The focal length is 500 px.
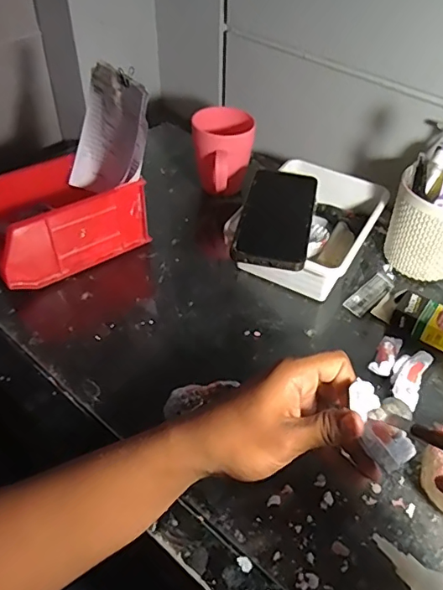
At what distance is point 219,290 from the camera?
0.562 meters

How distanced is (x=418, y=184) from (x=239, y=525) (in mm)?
371

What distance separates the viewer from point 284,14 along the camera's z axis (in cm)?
62.8

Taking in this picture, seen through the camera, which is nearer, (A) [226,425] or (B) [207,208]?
(A) [226,425]

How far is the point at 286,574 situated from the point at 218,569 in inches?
1.95

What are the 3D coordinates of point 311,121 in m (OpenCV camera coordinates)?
(0.127, -0.244, 0.693)

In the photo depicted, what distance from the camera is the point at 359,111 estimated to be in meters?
0.633

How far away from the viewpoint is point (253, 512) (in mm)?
396

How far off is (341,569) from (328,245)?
1.128 ft

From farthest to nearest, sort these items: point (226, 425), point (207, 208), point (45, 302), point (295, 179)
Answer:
point (207, 208) > point (295, 179) > point (45, 302) > point (226, 425)

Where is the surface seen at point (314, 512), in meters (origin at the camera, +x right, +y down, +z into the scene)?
(0.073, 0.171, 0.393)

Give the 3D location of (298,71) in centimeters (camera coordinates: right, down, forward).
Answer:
(10.2, -29.6, 65.4)

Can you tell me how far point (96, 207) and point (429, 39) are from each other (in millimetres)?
418

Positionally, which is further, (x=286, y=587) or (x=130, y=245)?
(x=130, y=245)

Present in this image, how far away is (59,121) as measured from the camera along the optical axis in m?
0.814

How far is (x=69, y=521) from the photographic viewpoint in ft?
1.130

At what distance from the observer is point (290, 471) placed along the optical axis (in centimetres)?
41.6

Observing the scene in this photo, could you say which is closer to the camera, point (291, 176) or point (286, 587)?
point (286, 587)

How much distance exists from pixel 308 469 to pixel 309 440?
0.088m

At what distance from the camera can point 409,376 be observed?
46.0 centimetres

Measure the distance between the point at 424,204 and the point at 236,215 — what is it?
0.201m

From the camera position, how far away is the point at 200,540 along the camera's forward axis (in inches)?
15.08

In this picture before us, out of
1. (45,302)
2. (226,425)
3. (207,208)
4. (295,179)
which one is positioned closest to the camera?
(226,425)
